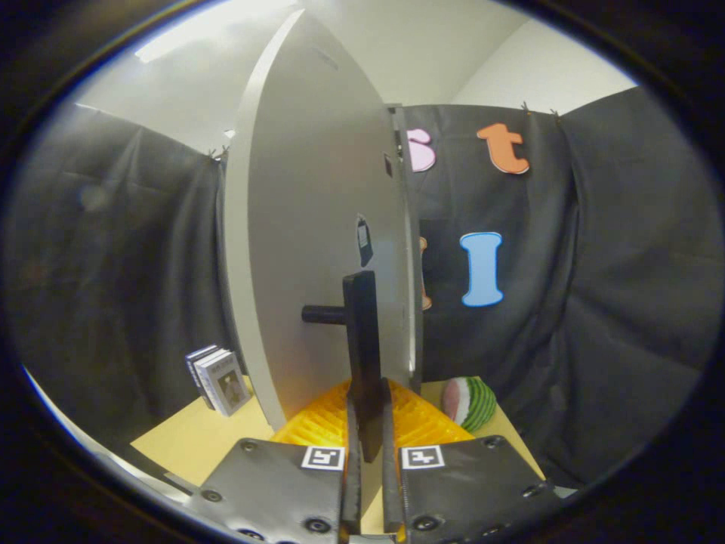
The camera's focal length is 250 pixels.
In terms of depth, which comes first from the camera: point 185,239 or the watermelon-slice toy at 470,403? -> watermelon-slice toy at 470,403
In terms of depth, which comes first from the camera: point 491,400 or point 174,328? -> point 491,400
How far is point 503,217 from where the picture was taken (m)? Just the number. -> 0.799
If I'm looking through this camera, how far away is point 419,139 (m)? Just the number. -> 0.834
Compute the depth of point 442,293 in camera coordinates. In m, please. Just the number. -> 0.893
What's the spatial distance between the watermelon-slice toy at 470,403 and point 569,353 (m)? Just the number. -> 0.564
Point 503,217 from point 442,293, distance (m)? Just the number. -> 0.411
how far away is point 569,353 from the camera in this shot
In m, please. Just the number. -> 0.699
